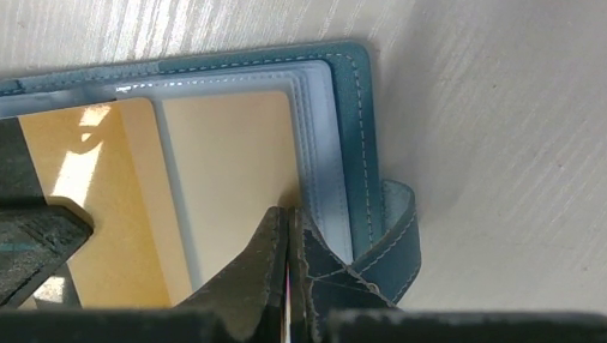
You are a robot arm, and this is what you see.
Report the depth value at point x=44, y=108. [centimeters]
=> 14.6
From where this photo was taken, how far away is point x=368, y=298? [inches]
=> 3.3
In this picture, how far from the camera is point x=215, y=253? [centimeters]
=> 16.0
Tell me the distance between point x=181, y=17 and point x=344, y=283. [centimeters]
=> 9.1
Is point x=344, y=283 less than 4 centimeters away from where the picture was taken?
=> No.
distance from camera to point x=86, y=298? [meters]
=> 0.162
